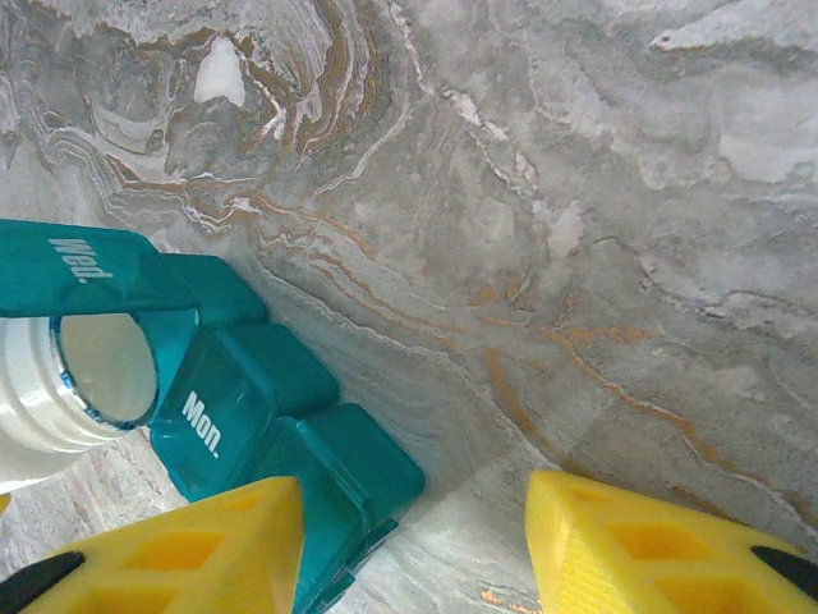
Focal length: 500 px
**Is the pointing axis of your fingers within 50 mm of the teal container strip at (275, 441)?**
Yes.

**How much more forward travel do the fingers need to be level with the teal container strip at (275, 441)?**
0.4 in.

